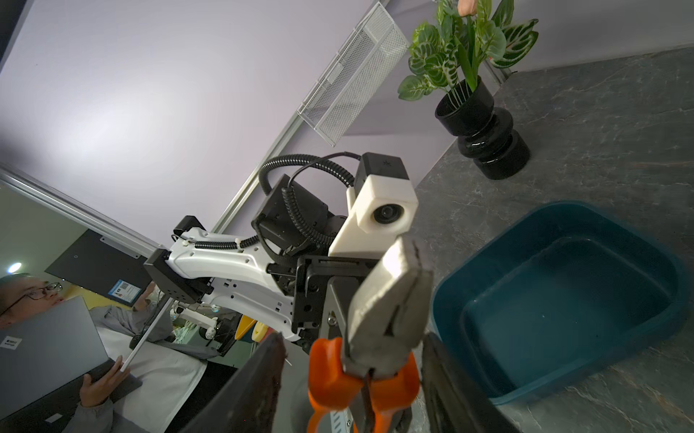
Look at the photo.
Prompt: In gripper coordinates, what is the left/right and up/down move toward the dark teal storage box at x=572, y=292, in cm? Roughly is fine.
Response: right 28 centimetres, then down 14 centimetres

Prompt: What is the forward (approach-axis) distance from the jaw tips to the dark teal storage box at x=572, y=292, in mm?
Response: about 170 millimetres

